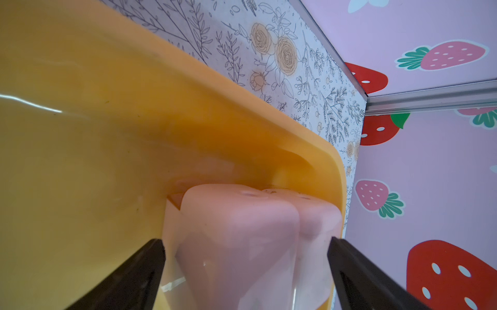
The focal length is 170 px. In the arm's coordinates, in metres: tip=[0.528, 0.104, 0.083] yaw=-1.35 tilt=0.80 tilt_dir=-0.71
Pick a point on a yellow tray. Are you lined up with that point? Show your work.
Yellow tray: at (125, 124)
Going straight down, the gripper lands at: (246, 251)
Offset right in the image ≈ -0.050 m
Offset up in the image ≈ 0.066 m
Image right, in the arm's axes = (cos(yaw), sin(yaw)) = (cos(-1.35), sin(-1.35)) = (0.219, -0.976)
Image up, in the arm's axes = (-sin(yaw), cos(yaw)) = (0.976, 0.219)
Move = offset right × image right + offset up × image up = -0.050 × (0.219, -0.976) + 0.066 × (0.976, 0.219) = (0.053, 0.063) m
Goal = tip + move = (0.528, 0.104) + (0.053, 0.063) = (0.581, 0.167) m
Distance to move = √(0.053² + 0.063²) = 0.082 m
Lined up (within 0.02 m)? 0.082 ≥ 0.02, so no
